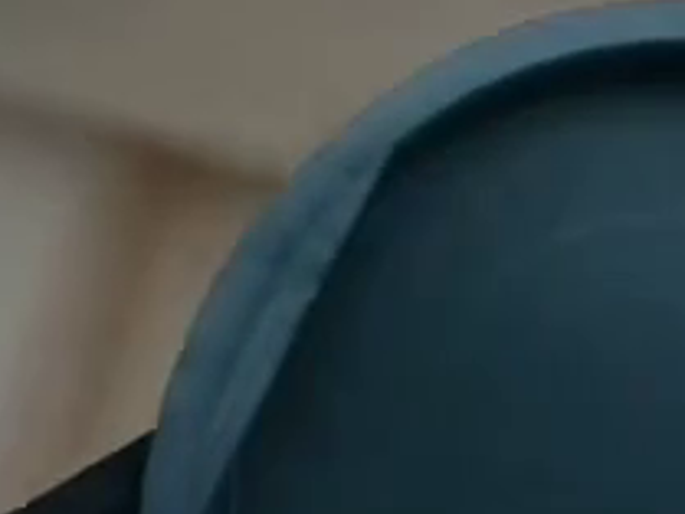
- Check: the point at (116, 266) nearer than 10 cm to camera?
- no
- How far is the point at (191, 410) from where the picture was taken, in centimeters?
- 7.1 cm
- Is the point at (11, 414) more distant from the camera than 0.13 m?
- yes
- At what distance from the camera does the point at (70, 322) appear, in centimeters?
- 25.2 cm
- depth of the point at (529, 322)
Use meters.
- 0.074 m
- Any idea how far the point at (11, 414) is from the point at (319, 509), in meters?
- 0.190 m
